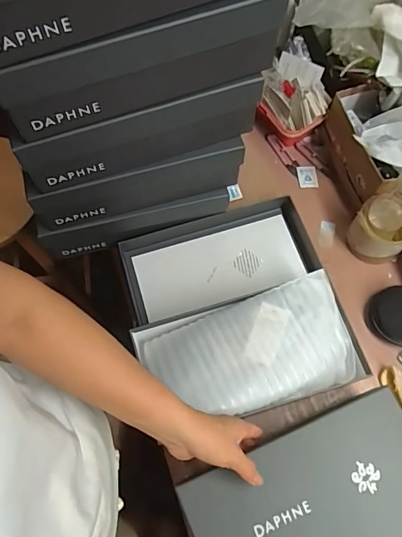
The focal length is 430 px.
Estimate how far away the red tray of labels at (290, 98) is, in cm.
77.0
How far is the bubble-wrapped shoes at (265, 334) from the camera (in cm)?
59.5
